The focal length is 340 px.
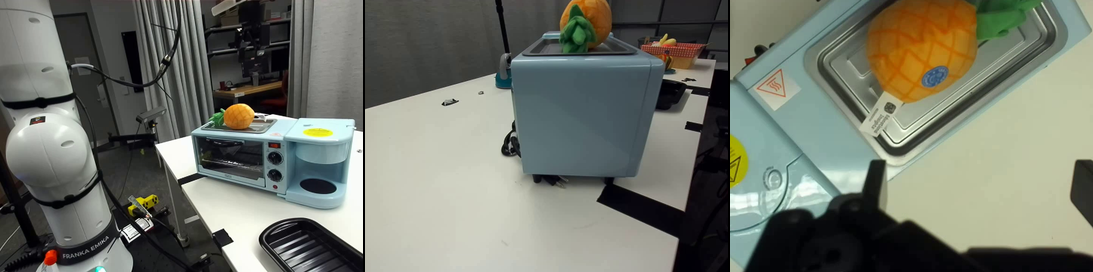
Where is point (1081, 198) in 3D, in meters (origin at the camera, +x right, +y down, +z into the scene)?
(0.075, 0.028, 0.153)

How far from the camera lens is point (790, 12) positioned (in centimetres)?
49.6

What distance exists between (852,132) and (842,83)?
5.0 centimetres

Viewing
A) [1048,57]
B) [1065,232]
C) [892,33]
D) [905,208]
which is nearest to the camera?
[892,33]

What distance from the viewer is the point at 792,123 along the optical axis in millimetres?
340

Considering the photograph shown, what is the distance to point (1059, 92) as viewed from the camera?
1.873ft

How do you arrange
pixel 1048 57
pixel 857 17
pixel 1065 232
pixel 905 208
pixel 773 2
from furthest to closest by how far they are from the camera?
1. pixel 1065 232
2. pixel 905 208
3. pixel 773 2
4. pixel 1048 57
5. pixel 857 17

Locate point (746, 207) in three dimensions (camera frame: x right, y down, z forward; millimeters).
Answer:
(-169, 73, 356)

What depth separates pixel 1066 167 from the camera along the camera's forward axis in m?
0.61

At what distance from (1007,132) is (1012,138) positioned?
1.5cm

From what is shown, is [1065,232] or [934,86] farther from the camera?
[1065,232]

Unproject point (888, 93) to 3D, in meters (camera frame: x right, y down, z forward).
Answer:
(-0.020, -0.037, 0.303)

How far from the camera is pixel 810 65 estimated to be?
12.84 inches

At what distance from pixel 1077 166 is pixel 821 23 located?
256mm

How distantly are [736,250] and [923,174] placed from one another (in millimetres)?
307

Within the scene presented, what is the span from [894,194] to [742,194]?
0.29 metres

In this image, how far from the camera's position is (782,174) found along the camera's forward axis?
349 mm

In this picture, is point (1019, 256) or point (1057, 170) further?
point (1057, 170)

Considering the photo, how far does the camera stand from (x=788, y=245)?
0.317 feet

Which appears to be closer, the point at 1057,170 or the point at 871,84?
the point at 871,84

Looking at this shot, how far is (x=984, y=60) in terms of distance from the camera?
13.48 inches

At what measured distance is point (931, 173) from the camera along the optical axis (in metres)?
0.59
